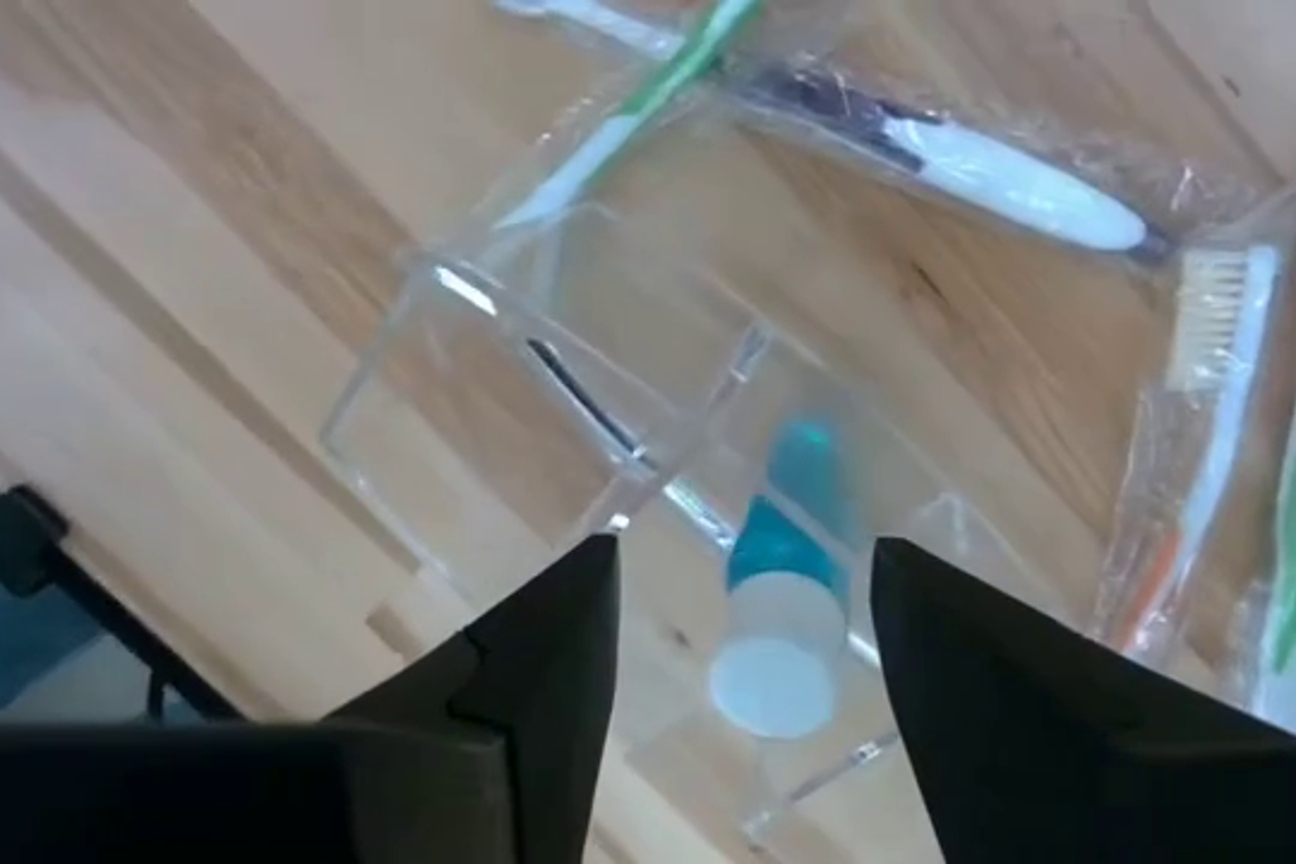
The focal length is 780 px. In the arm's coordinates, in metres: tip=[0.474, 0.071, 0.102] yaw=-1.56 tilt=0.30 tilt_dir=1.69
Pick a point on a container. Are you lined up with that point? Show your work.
Container: pixel (678, 498)
Going straight down, the gripper lands at: (833, 359)
Gap right in the image: about -0.042 m
Gap up in the image: about -0.047 m
Image right, in the arm's axes = (cos(yaw), sin(yaw)) = (cos(-1.56), sin(-1.56)) = (0.011, -1.000)
Image up, in the arm's axes = (-sin(yaw), cos(yaw)) = (1.000, 0.011)
Move = gap right * image right + gap up * image up = -0.042 * (0.011, -1.000) + (-0.047) * (1.000, 0.011) = (-0.047, 0.041) m
New position = tip + move = (0.474, 0.071) + (-0.047, 0.041) = (0.427, 0.112) m
Distance to move = sqrt((-0.047)^2 + 0.041^2) = 0.062 m
Lined up (within 0.02 m)? 0.062 >= 0.02, so no
